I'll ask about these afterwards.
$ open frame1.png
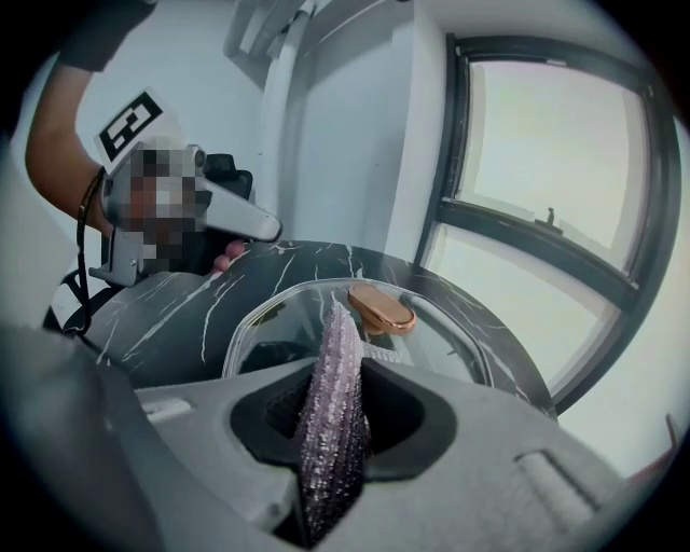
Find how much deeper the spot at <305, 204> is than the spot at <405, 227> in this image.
approximately 32.2 cm

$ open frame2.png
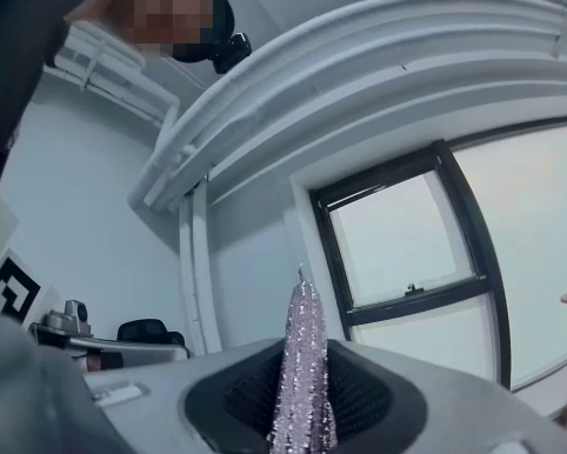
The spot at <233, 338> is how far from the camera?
approximately 105.5 cm

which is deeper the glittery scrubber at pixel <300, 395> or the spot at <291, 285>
the spot at <291, 285>

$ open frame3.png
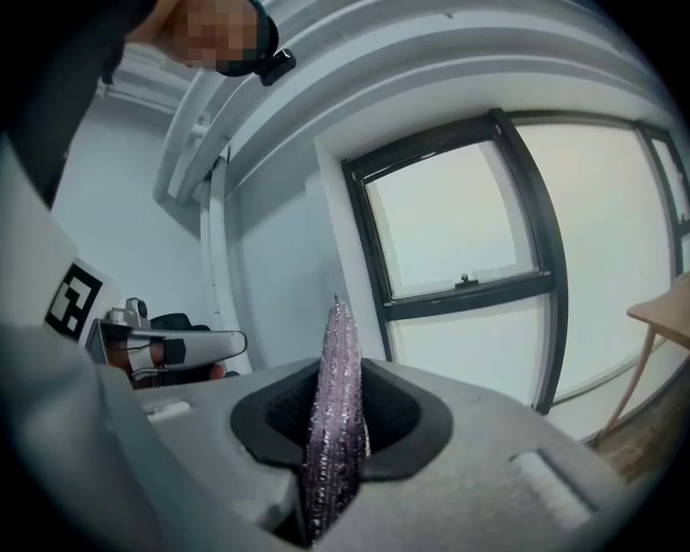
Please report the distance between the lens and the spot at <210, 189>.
approximately 76.5 cm

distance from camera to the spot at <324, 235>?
approximately 62.5 cm

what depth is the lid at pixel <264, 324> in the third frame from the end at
approximately 18.8 cm

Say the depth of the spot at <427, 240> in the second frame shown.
approximately 83.5 cm

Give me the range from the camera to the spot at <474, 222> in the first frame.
approximately 51.2 cm

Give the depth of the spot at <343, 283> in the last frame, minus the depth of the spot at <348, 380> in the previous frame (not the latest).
54.0 cm

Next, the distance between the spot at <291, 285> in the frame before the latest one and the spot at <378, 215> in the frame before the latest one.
approximately 69.6 cm

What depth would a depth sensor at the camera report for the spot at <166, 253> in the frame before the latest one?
approximately 131.8 cm

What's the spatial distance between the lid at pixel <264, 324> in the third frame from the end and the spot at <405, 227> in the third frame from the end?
approximately 53.2 cm

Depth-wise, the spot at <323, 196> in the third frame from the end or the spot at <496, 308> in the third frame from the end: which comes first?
the spot at <496, 308> in the third frame from the end

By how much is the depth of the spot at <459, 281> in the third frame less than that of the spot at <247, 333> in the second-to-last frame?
27.8 cm

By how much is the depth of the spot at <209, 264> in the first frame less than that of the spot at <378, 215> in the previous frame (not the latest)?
90.5 cm

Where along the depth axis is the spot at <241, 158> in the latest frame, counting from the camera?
approximately 80.3 cm

